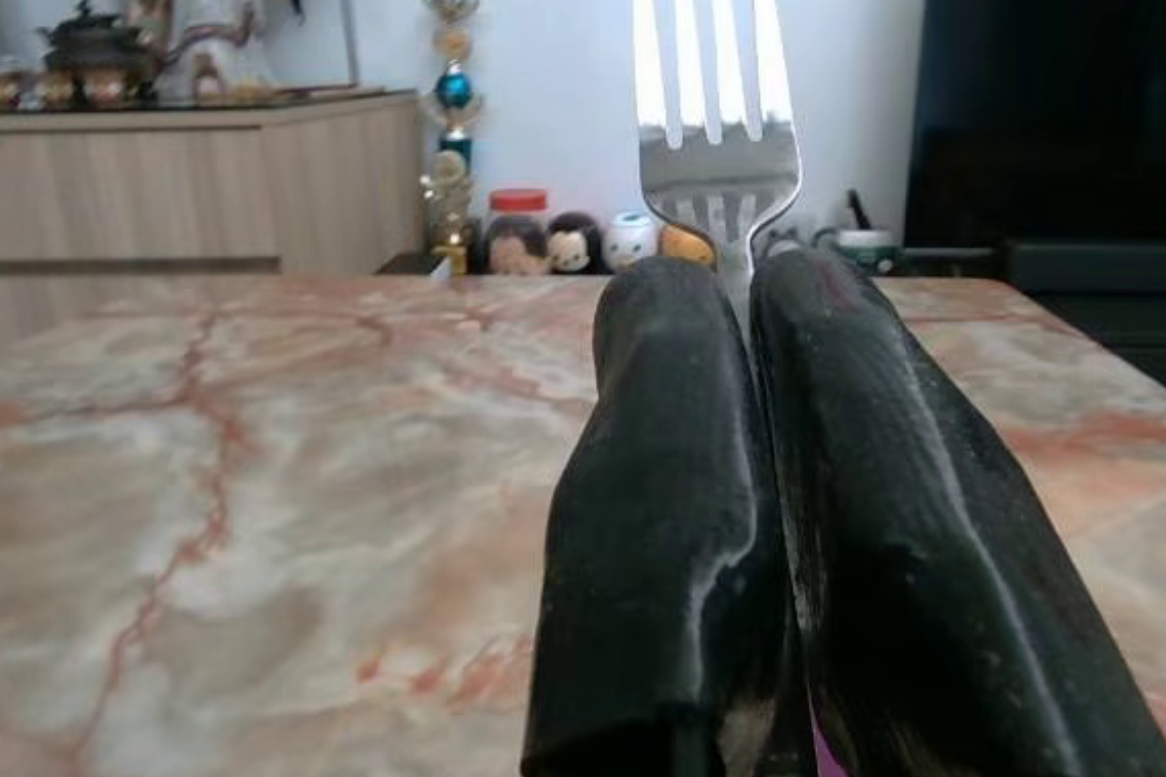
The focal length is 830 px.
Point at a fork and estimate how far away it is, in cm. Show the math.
Pixel: (718, 187)
Edge pixels: (639, 143), (791, 120)
Apparent size = sqrt((791 - 639)^2 + (143 - 120)^2) = 154 px
True size: about 2.3 cm
Distance = focal length * true size / apparent size = 830 * 2.3 / 154 = 12.4 cm
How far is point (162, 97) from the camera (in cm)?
110.0
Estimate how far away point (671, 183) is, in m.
0.120
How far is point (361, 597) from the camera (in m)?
0.335
